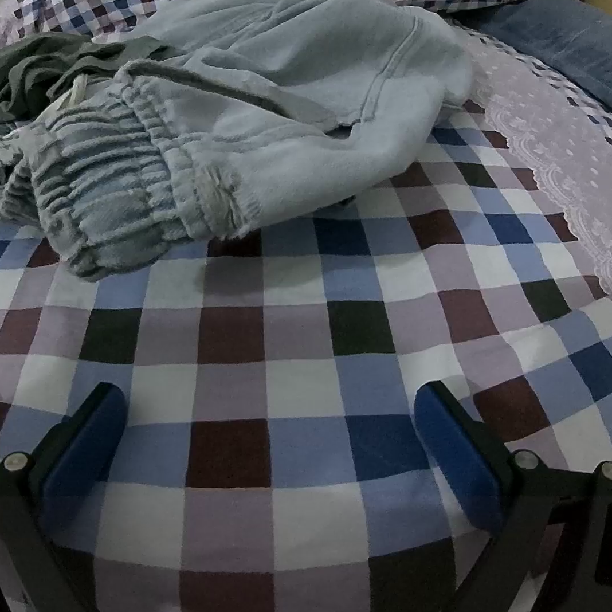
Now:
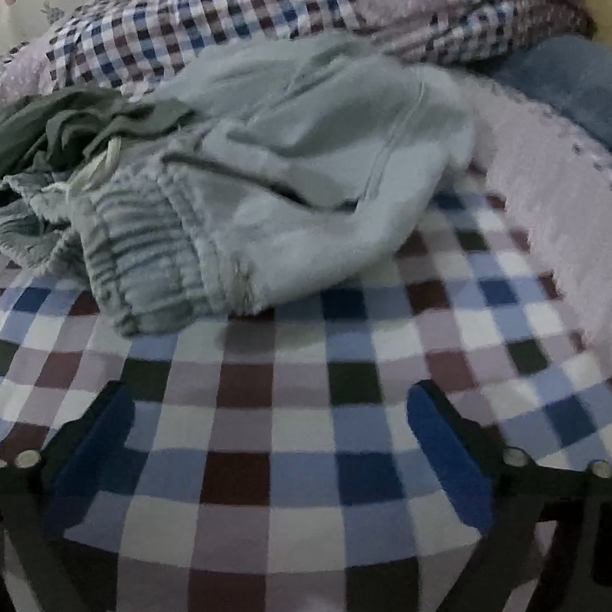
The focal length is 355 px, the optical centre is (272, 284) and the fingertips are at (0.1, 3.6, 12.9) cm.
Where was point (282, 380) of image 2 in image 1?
[274, 326]
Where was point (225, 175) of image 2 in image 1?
[202, 88]
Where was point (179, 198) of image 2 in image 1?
[147, 111]
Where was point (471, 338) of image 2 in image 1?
[486, 276]
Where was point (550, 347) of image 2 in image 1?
[568, 291]
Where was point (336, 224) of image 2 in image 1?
[332, 141]
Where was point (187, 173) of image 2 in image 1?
[158, 84]
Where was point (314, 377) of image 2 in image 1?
[312, 321]
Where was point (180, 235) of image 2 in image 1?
[147, 148]
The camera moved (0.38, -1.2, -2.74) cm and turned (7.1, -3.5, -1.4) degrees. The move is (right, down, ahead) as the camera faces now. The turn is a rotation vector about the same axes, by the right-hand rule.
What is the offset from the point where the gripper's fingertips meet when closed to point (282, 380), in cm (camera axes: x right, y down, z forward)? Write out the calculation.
Same point in image 1: (274, 326)
Lens distortion: small
Without the rotation = (274, 326) rotated by (-7.1, 3.5, 1.4) degrees = (294, 372)
Parallax in x = 294 - 282 = 12 px
Pixels from centre = 294 - 272 = 22 px
Depth = (focal length × move right - pixels from centre × move ahead) / parallax = (355 × 0.38 - 22 × (-2.74)) / 12 = (134.9 - (-60.28)) / 12 = 195.18 / 12 = 16.3 cm
Right of the camera = (x - centre x) × depth / focal length = (282 - 272) × 16.3 / 355 = 0.5 cm
Down from the camera = (y - centre y) × depth / focal length = (380 - 284) × 16.3 / 355 = 4.4 cm
Offset = (right, down, depth) - fingertips = (0.5, 4.4, 16.3) - (0.1, 3.6, 12.9) = (0.4, 0.8, 3.4) cm
Would closing now pinch that exact spot? no
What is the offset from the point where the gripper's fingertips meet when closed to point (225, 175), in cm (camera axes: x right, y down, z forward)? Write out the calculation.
Same point in image 1: (202, 88)
Lens distortion: too large to triangulate
Estimated depth ≈ 16.5 cm
Right of the camera ≈ -2.3 cm
Down from the camera ≈ -5.3 cm
Offset = (right, down, depth) - fingertips = (-2.3, -5.3, 16.5) - (0.1, 3.6, 12.9) = (-2.4, -8.9, 3.6) cm
Would closing now pinch that exact spot? no
